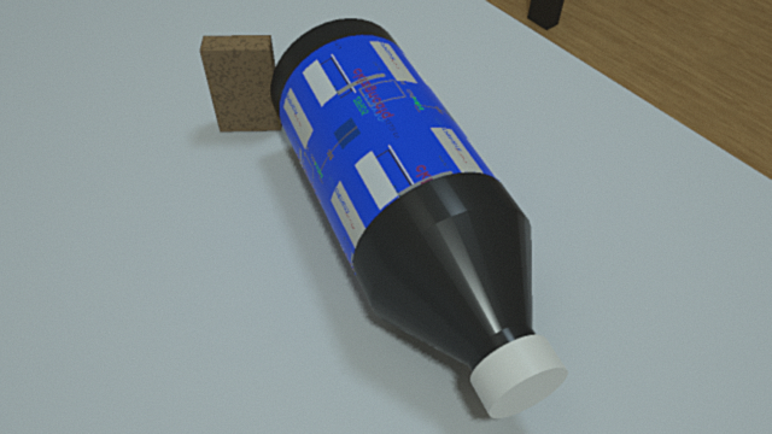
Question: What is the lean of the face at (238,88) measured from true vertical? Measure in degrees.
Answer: 0 deg

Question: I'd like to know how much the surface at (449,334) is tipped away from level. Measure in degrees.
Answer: 72 deg

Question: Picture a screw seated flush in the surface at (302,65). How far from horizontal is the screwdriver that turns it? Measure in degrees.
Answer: 51 deg

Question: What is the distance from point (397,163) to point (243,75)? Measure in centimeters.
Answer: 12.0 centimeters

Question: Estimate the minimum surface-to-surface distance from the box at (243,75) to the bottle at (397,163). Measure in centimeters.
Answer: 1.2 centimeters

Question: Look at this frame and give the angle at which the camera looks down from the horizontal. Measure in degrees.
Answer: 50 deg

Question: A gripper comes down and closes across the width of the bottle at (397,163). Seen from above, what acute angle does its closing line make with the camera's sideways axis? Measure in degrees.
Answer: 24 deg

